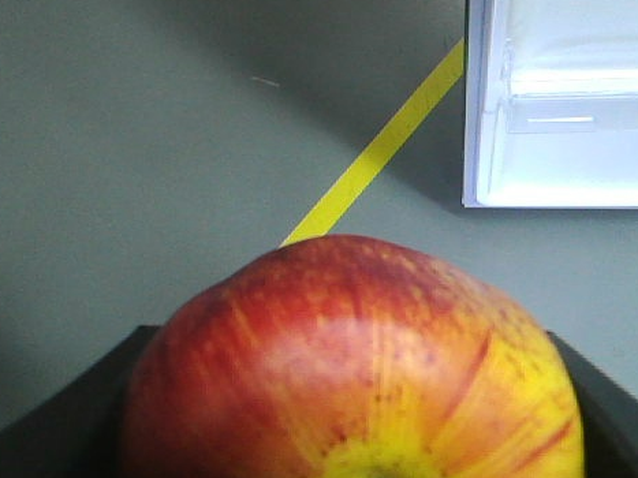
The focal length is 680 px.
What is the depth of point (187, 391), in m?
0.088
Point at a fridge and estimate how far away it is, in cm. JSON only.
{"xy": [629, 22], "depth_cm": 75.5}
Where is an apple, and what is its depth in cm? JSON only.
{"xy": [353, 400], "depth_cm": 8.6}
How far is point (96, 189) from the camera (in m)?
1.387
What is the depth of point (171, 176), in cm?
137.5
